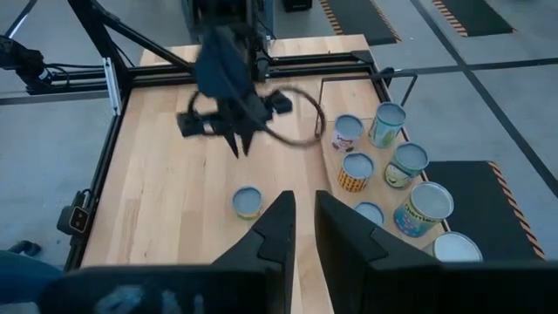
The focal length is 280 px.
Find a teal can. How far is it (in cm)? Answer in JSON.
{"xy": [390, 113], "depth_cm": 60.5}
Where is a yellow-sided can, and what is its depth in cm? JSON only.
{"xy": [357, 164], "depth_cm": 56.4}
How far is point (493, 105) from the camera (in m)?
1.97
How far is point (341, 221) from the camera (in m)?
0.08
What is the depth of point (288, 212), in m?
0.08
